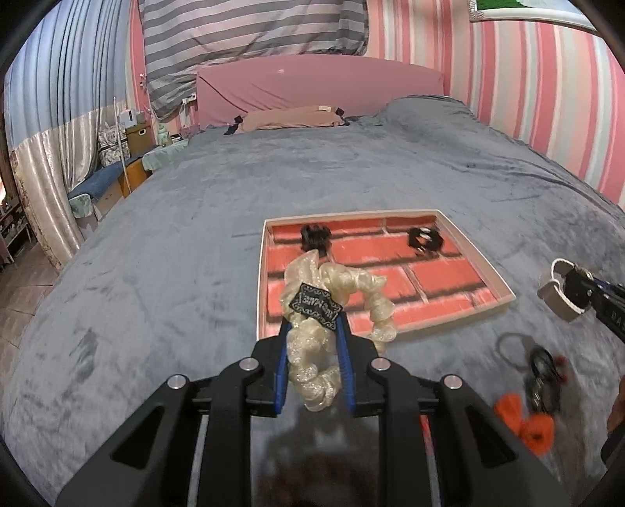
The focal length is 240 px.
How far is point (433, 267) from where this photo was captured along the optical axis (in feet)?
1.11

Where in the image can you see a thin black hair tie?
(512,347)

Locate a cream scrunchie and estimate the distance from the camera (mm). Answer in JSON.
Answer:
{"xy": [336, 285], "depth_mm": 117}

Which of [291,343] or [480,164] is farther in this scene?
[480,164]

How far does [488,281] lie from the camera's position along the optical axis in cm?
29.2

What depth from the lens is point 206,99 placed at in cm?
140.3

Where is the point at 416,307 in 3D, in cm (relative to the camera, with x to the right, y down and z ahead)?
(13.1, 6.6, 28.1)

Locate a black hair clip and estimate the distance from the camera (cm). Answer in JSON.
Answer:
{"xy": [315, 236], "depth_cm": 36.3}

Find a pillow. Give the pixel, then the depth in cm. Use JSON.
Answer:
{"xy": [289, 117], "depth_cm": 140.3}

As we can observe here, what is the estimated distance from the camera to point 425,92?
1.45m

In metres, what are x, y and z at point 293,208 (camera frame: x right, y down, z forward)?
(-0.041, -0.100, 0.496)

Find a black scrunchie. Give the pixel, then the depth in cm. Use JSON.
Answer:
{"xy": [424, 241], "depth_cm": 37.8}

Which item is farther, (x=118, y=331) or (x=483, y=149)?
(x=483, y=149)

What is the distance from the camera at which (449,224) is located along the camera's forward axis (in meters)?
0.39

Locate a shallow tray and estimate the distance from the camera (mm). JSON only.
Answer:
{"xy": [504, 298], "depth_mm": 237}

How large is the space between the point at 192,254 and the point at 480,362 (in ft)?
1.49

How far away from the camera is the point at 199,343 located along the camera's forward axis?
24.7 centimetres

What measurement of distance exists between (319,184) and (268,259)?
0.996ft

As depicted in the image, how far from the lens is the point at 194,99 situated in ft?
4.61

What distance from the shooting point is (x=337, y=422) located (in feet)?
0.59

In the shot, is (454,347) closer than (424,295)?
Yes

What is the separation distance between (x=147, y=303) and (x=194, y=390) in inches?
11.98

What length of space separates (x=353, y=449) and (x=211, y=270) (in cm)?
30.5
